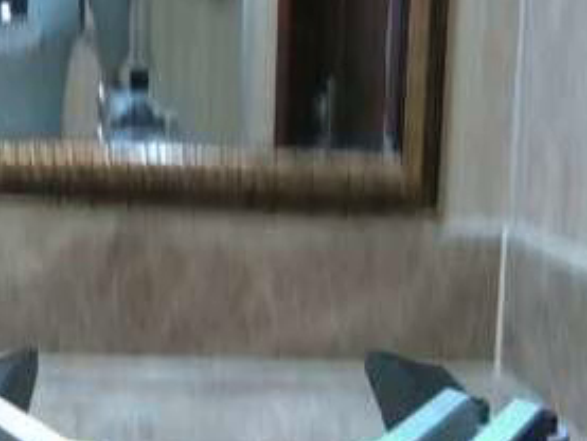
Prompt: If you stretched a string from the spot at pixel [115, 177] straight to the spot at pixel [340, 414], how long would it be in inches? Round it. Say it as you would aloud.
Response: eleven inches

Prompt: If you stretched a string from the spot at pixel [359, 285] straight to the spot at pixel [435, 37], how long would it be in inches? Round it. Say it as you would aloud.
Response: nine inches

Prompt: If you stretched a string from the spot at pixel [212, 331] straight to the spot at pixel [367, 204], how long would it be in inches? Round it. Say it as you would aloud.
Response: eight inches

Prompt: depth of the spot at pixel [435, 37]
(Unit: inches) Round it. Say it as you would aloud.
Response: thirty inches

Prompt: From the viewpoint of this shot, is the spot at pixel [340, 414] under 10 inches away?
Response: no

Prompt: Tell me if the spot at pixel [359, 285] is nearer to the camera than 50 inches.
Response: yes

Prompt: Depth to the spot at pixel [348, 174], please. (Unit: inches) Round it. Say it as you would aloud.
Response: thirty inches

